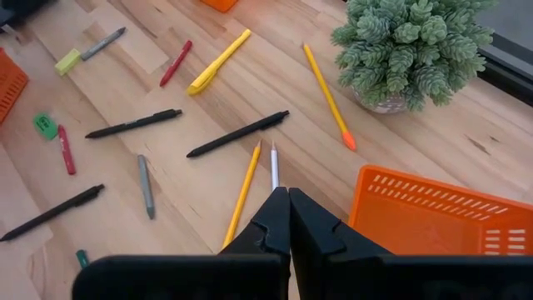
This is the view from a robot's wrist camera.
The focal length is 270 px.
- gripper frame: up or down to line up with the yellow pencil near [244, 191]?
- It's down.
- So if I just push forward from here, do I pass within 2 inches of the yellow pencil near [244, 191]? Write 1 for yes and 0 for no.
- 0
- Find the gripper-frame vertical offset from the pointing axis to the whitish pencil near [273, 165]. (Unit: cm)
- Go 8 centimetres down.
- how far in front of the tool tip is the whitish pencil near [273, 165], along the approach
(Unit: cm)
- 21 centimetres in the pointing direction.
